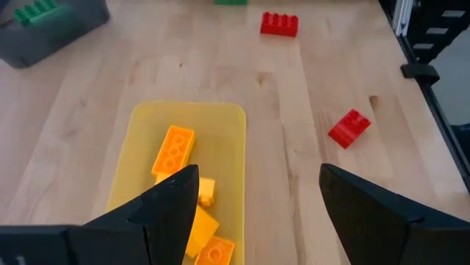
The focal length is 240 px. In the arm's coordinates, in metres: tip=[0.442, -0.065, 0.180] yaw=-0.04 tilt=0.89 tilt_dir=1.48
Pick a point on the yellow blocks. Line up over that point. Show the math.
Yellow blocks: pixel (175, 150)
Spot straight below the gripper: (237, 235)
Error right in the image ~ -0.076 m
Error up in the image ~ 0.092 m
Image right, in the arm's axes = (cos(yaw), sin(yaw)) = (cos(-0.04), sin(-0.04)) = (0.999, -0.040)
Image up, in the arm's axes = (-sin(yaw), cos(yaw)) = (0.040, 0.999)
Move = error right * image right + error up * image up = -0.076 * (0.999, -0.040) + 0.092 * (0.040, 0.999) = (-0.072, 0.095) m
Target = tip + move = (0.442, -0.065) + (-0.072, 0.095) = (0.370, 0.030) m
Length of the move = sqrt((-0.072)**2 + 0.095**2) = 0.119 m
Already lined up (within 0.02 m)? 0.119 >= 0.02, so no
